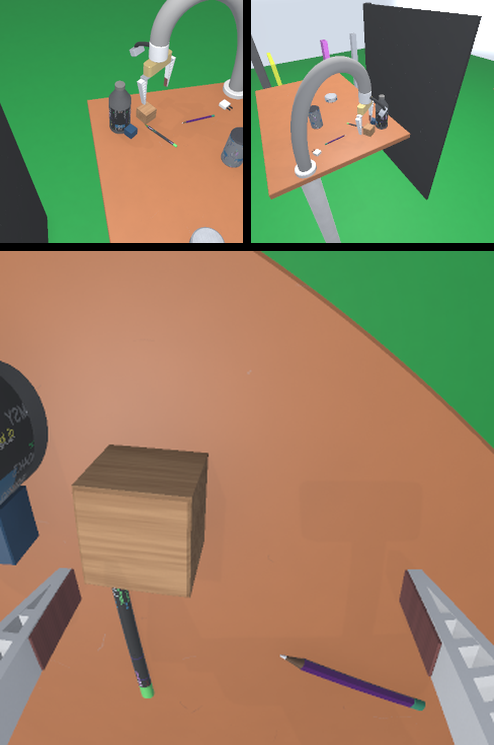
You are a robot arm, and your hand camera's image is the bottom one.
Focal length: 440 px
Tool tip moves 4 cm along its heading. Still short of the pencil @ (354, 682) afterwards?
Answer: Yes.
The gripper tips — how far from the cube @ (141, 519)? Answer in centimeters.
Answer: 4.8
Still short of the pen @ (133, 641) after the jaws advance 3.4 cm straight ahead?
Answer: Yes.
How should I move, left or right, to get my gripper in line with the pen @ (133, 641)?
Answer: left
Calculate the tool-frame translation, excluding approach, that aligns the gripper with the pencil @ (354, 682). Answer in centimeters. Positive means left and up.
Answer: (-6.7, -13.2)
